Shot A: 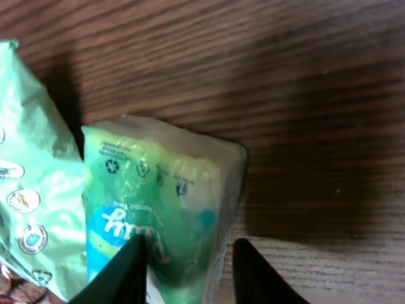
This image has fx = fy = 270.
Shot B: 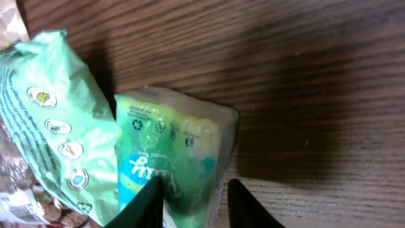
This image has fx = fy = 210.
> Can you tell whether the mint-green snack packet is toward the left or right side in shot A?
left
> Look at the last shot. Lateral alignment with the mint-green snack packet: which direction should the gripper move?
left
